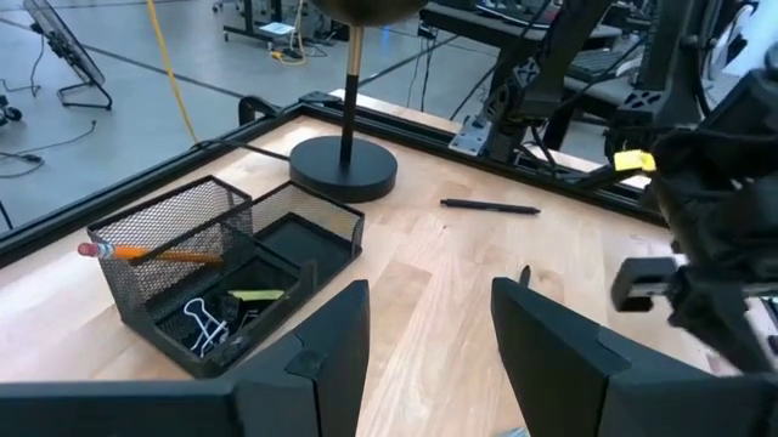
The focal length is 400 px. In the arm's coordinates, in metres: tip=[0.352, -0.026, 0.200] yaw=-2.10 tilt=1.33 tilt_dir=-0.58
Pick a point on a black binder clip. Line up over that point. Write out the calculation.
Black binder clip: pixel (204, 322)
Going straight down, the gripper lands: below the picture
Gap right in the picture: about -0.126 m
Gap up in the picture: about 0.132 m
Picture right, in the arm's axes = (cos(yaw), sin(yaw)) = (cos(-2.10), sin(-2.10)) = (-0.505, -0.863)
Picture up, in the arm's axes = (-sin(yaw), cos(yaw)) = (0.863, -0.505)
Move = gap right * picture right + gap up * picture up = -0.126 * (-0.505, -0.863) + 0.132 * (0.863, -0.505) = (0.178, 0.042) m
Goal = tip + move = (0.352, -0.026) + (0.178, 0.042) = (0.530, 0.016) m
Distance to move = sqrt(0.178^2 + 0.042^2) = 0.183 m
Already lined up (within 0.02 m)? 0.183 >= 0.02, so no
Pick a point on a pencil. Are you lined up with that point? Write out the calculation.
Pencil: pixel (127, 253)
Going straight down, the gripper lands: below the picture
Gap right in the picture: about -0.159 m
Gap up in the picture: about 0.112 m
Picture right, in the arm's axes = (cos(yaw), sin(yaw)) = (cos(-2.10), sin(-2.10)) = (-0.505, -0.863)
Picture up, in the arm's axes = (-sin(yaw), cos(yaw)) = (0.863, -0.505)
Move = gap right * picture right + gap up * picture up = -0.159 * (-0.505, -0.863) + 0.112 * (0.863, -0.505) = (0.177, 0.081) m
Goal = tip + move = (0.352, -0.026) + (0.177, 0.081) = (0.529, 0.055) m
Distance to move = sqrt(0.177^2 + 0.081^2) = 0.195 m
Lined up (within 0.02 m)? 0.195 >= 0.02, so no
